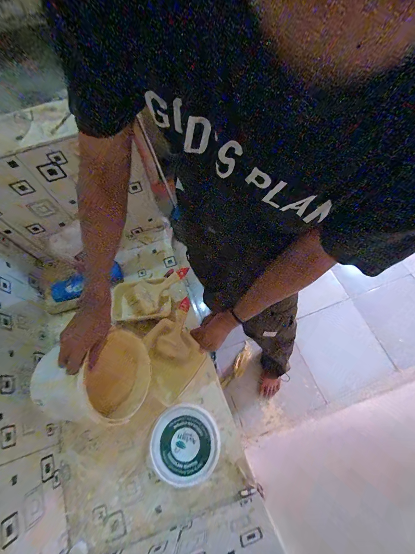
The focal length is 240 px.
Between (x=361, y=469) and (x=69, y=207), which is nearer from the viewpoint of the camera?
(x=69, y=207)

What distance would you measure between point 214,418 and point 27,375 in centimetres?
48.2

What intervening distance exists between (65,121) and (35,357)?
22.69 inches

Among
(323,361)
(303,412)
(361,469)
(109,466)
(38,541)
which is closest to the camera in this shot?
(38,541)

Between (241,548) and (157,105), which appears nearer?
(157,105)

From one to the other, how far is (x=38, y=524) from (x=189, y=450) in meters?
0.323

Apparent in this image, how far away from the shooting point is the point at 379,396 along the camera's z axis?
42.19 inches

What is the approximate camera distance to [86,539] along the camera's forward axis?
540 mm

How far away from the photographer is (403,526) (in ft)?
2.243

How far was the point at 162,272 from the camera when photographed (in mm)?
815

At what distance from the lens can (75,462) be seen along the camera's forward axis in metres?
0.602

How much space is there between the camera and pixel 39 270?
726mm

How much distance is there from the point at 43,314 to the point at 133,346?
0.946 ft

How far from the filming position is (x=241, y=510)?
509 mm

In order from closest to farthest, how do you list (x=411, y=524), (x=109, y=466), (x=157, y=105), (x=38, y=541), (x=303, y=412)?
(x=157, y=105)
(x=38, y=541)
(x=109, y=466)
(x=411, y=524)
(x=303, y=412)

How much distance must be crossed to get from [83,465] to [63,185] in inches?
27.91

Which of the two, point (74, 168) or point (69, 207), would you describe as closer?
point (74, 168)

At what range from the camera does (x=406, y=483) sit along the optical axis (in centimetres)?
75.5

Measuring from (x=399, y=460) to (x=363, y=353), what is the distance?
482mm

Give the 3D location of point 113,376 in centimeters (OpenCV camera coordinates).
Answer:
(-23.7, 25.1, 60.3)

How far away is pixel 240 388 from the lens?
1.121 m

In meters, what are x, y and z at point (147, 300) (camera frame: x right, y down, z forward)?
(-0.177, 0.068, 0.709)

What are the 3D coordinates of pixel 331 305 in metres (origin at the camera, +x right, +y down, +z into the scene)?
(0.676, 0.157, 1.305)
